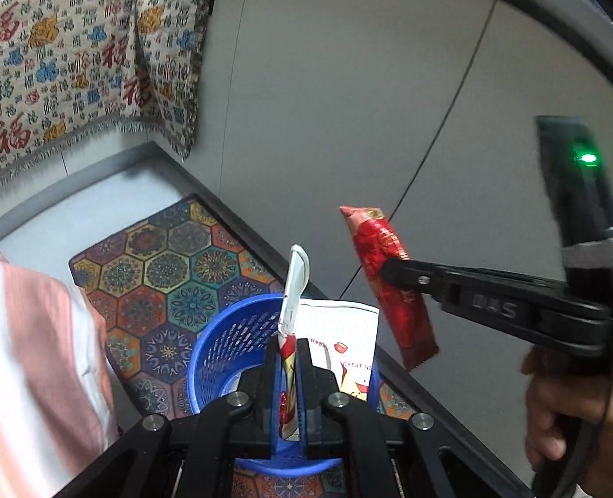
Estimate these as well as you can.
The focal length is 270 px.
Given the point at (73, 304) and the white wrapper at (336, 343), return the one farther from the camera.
The point at (73, 304)
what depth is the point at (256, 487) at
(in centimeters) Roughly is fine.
36 cm
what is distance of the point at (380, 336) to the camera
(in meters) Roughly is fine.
0.52 m
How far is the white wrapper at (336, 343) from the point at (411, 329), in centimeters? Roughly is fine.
6 cm
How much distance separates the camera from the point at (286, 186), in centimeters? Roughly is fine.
51 cm
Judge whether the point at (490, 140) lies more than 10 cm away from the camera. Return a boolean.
True
